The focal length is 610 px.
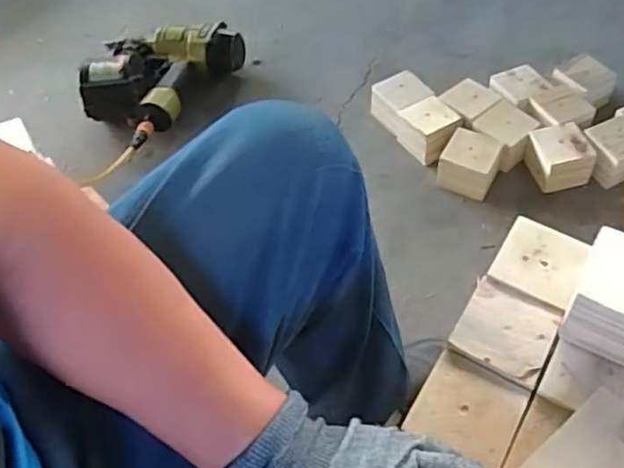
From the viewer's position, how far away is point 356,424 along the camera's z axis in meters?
0.436

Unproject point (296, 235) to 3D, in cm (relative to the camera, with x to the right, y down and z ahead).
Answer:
(-1.0, 0.0, 49.2)

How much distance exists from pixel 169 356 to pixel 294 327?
0.153 m

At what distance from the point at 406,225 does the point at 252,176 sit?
0.586 m

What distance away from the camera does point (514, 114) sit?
1084mm

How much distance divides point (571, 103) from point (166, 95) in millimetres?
778

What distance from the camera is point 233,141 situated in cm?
50.0

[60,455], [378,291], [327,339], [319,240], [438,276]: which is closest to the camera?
[60,455]

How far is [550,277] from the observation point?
617mm

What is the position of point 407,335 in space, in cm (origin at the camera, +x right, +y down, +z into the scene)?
(14.5, 14.8, 90.8)

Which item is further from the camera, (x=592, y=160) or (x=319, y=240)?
(x=592, y=160)

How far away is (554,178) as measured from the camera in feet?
3.400

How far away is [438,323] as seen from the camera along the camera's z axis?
0.916 metres

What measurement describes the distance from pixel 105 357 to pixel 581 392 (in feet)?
1.315

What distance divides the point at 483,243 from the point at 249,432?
676 millimetres

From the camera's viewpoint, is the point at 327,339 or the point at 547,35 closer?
the point at 327,339

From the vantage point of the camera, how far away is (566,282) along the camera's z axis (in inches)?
23.79

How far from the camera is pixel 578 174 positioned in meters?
1.034

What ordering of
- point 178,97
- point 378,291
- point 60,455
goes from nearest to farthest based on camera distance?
point 60,455 < point 378,291 < point 178,97

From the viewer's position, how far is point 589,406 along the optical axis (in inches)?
20.43

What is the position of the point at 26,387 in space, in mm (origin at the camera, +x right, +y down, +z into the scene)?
(-174, 93, 414)

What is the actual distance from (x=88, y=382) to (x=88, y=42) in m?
1.249

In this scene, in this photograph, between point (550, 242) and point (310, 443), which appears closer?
point (310, 443)
